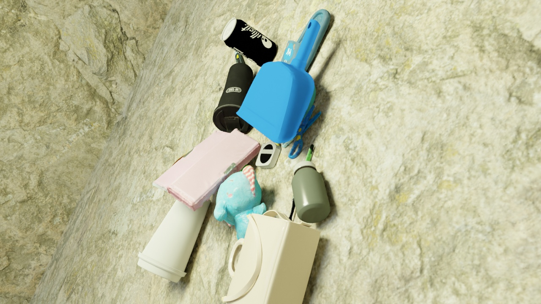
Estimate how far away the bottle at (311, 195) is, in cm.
69.9
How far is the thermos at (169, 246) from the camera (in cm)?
101.3
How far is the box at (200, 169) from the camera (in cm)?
93.4
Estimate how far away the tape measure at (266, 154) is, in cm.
90.1
